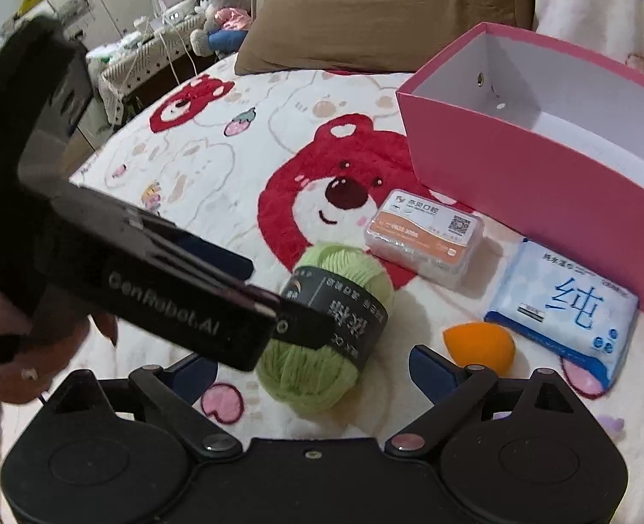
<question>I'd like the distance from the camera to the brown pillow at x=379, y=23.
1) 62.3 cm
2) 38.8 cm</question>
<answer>2</answer>
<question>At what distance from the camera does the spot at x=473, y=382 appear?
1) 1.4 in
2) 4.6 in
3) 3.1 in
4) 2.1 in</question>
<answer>3</answer>
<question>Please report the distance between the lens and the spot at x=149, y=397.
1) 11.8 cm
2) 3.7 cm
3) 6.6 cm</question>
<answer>3</answer>
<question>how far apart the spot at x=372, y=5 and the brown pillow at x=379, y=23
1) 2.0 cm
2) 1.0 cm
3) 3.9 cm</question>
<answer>3</answer>
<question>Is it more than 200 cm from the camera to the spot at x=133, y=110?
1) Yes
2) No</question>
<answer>2</answer>
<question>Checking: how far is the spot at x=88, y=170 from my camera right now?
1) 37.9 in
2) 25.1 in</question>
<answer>2</answer>
